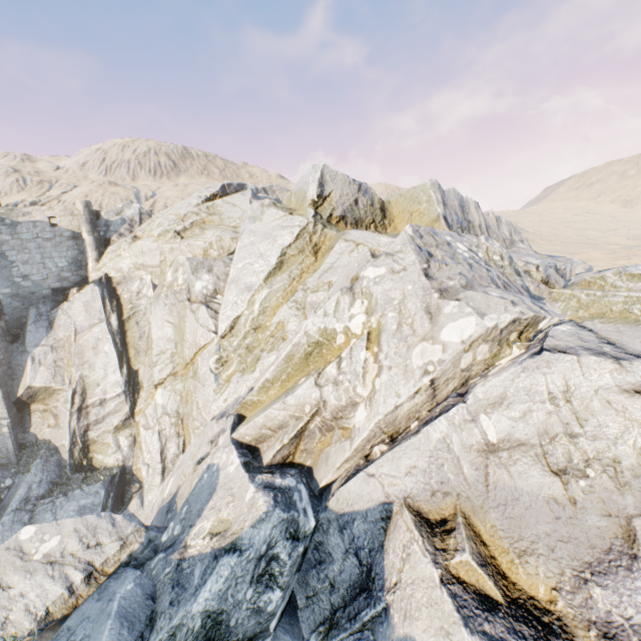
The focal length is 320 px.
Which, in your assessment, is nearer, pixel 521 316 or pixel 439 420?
pixel 439 420

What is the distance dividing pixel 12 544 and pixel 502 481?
11.6 m

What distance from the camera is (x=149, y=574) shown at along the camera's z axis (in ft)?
22.6

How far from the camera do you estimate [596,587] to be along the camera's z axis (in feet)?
12.5

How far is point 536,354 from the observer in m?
5.49

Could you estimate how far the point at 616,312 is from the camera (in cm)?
1084

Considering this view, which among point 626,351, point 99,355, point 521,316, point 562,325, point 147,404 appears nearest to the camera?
point 626,351

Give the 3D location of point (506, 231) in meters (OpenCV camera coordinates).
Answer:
(13.73, -6.55, 23.69)

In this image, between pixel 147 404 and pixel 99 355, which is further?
pixel 99 355

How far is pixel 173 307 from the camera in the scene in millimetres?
19000

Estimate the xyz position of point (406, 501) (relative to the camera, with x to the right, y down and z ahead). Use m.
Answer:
(1.53, 3.22, 5.71)

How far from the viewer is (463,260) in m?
9.56

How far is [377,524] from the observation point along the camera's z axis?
5832mm

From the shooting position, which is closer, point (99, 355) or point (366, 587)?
point (366, 587)

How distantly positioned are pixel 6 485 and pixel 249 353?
19.4 meters

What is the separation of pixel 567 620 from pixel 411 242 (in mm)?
8043

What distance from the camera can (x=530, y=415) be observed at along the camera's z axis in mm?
5129

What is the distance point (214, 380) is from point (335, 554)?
1084cm

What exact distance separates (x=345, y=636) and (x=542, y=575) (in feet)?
10.6

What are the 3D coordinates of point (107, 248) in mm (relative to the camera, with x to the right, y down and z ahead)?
(-16726, -5628, 25188)

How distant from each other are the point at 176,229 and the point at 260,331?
13.1 meters

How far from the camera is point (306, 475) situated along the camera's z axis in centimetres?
830

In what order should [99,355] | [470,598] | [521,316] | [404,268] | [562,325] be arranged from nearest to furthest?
[470,598] < [562,325] < [521,316] < [404,268] < [99,355]
